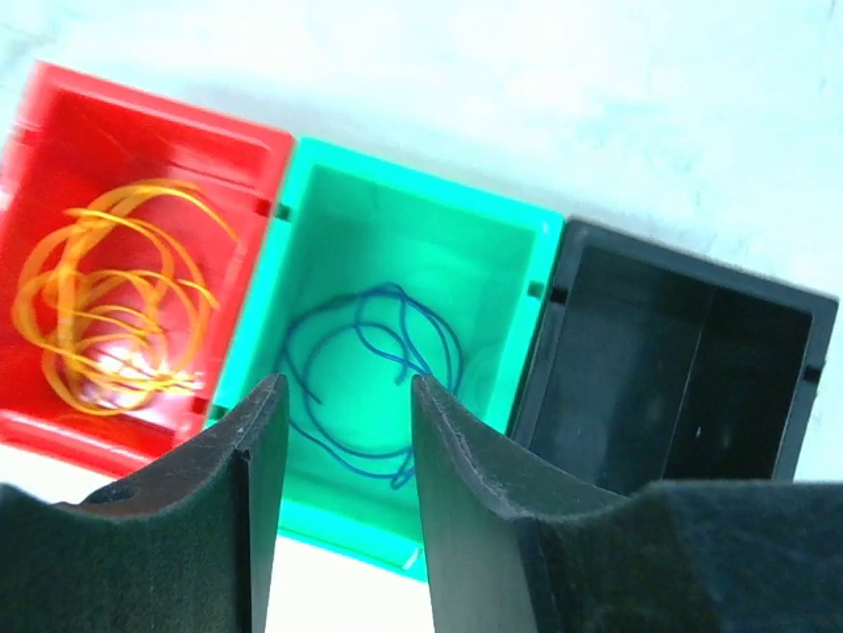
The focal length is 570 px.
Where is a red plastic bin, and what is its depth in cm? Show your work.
Location: (104, 135)
Edge pixels: (47, 454), (162, 98)
Size in the image = √((162 − 47)² + (454 − 98)²) = 374 px
Physical size ≈ 17.9 cm
Distance from the camera = focal length × physical size / size in the image = 570 × 17.9 / 374 = 27.3 cm
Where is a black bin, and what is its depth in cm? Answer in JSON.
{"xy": [671, 376], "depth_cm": 31.4}
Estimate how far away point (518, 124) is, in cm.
32.8
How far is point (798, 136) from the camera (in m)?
0.326
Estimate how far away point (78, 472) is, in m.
0.318
